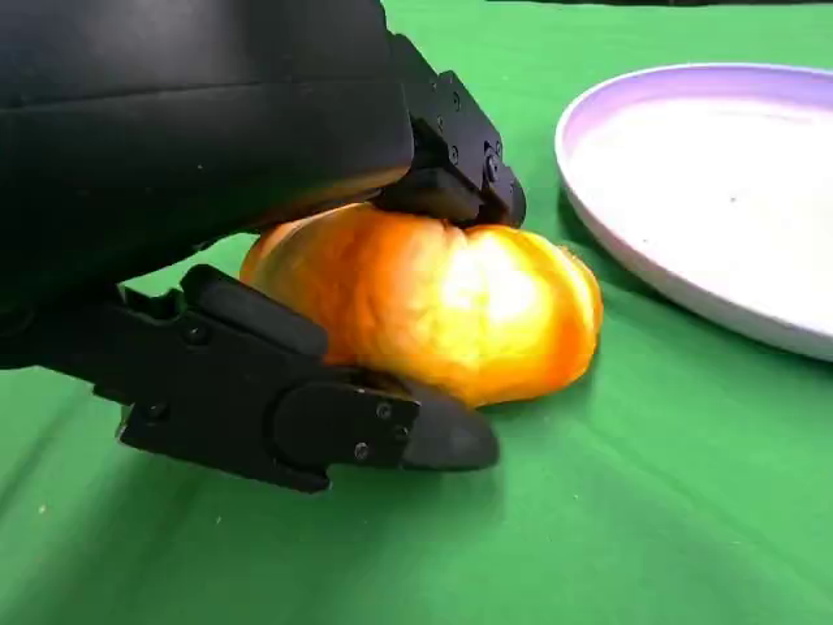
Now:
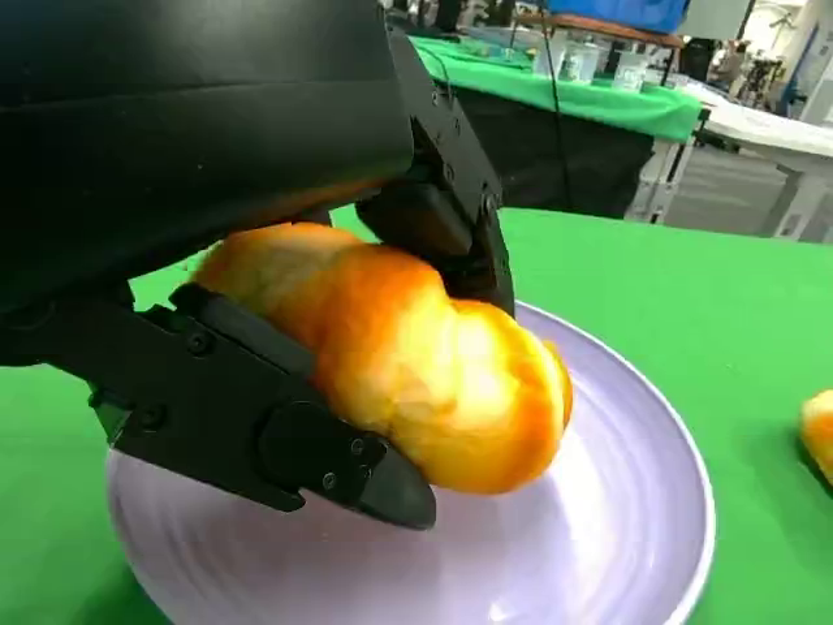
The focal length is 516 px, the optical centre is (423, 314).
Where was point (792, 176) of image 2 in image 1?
out of view
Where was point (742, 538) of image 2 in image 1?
out of view
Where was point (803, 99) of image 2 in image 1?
out of view
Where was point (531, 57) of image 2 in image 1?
out of view
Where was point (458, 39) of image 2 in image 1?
out of view
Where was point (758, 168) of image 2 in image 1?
out of view
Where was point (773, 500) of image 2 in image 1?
out of view
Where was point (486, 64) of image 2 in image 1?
out of view
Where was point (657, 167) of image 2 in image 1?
out of view
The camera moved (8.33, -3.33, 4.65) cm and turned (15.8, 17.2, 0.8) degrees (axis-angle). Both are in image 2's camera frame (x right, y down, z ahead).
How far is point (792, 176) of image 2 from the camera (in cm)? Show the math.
Same point in image 1: out of view, so can't triangulate
Estimated depth ≈ 102.8 cm
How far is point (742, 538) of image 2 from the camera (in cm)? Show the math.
Same point in image 1: out of view, so can't triangulate
Estimated depth ≈ 18.2 cm
